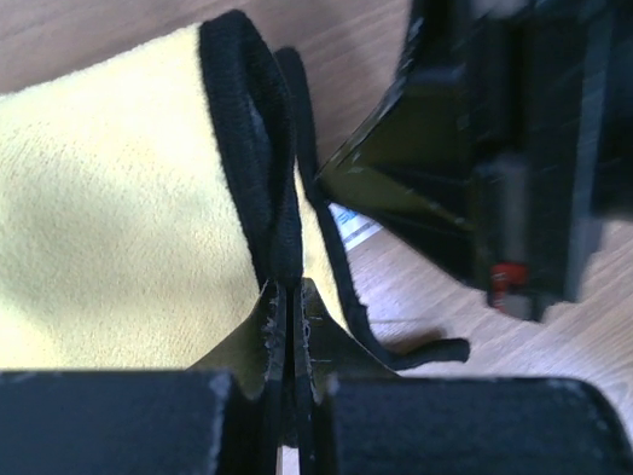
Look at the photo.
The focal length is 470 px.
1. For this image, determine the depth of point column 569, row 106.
81 millimeters
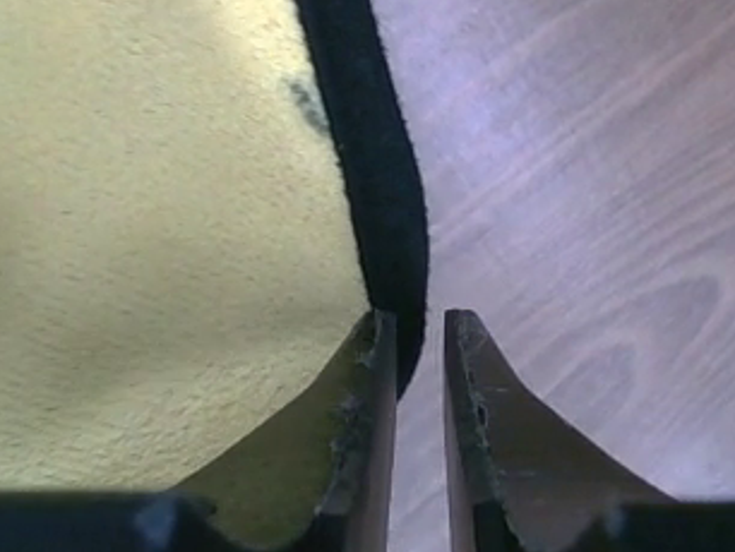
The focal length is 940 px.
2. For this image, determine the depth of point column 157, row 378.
155 millimeters
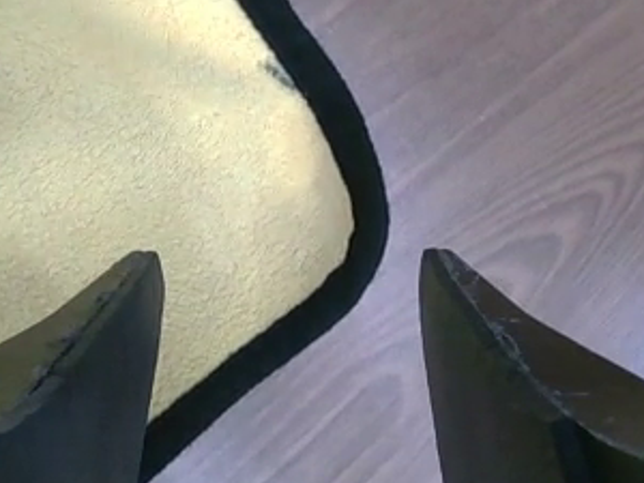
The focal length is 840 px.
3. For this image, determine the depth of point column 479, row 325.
107 millimeters
